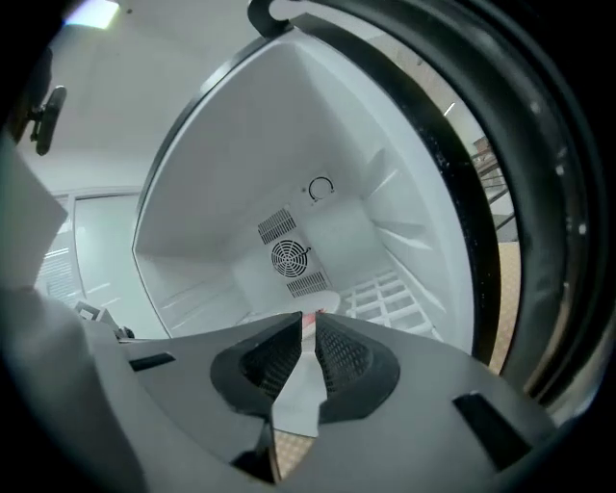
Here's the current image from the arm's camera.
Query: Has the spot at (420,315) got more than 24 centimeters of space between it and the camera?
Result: Nope
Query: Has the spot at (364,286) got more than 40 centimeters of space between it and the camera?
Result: Nope
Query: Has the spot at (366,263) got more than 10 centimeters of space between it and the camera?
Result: Yep
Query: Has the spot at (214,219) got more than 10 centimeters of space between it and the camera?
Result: Yep
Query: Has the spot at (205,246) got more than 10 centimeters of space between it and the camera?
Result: Yep
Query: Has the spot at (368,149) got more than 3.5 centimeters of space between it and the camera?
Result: Yep
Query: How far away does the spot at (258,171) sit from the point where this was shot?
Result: 18.8 centimeters
